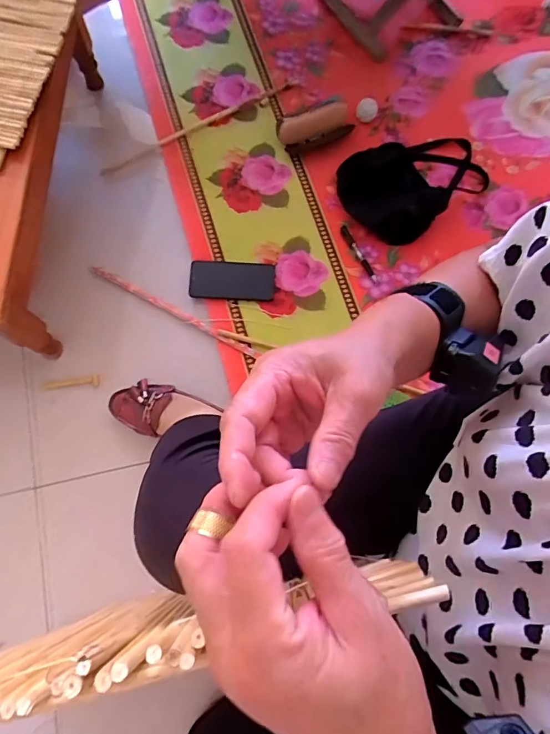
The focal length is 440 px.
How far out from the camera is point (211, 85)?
36.04 inches

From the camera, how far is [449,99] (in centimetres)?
93.1

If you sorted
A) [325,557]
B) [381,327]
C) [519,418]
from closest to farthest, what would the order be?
[325,557] < [381,327] < [519,418]

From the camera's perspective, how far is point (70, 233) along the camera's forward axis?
0.88 metres

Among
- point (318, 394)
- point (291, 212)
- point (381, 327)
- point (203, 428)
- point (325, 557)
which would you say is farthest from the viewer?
point (291, 212)

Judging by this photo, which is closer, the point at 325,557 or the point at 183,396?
the point at 325,557

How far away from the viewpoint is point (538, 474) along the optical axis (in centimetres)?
25.2

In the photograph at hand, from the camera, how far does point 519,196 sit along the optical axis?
2.941 feet

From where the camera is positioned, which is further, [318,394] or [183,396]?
[183,396]

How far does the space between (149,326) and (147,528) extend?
511mm

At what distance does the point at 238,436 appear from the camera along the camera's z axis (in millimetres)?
206

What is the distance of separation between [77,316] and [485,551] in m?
0.75

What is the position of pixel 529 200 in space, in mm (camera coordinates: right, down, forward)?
(522, -341, 901)

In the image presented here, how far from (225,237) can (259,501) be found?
2.429 ft

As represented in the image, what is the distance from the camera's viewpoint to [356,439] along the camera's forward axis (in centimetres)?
21.9

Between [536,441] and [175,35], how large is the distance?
102.8cm

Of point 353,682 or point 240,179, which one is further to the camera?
point 240,179

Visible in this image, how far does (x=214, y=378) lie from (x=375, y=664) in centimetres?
67.3

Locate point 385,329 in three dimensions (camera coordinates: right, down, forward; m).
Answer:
(0.070, -0.024, 0.280)

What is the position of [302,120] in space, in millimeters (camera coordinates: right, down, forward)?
(53, -478, 853)

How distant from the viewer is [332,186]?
34.62 inches

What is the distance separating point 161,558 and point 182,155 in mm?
785

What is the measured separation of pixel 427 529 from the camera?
0.37 metres
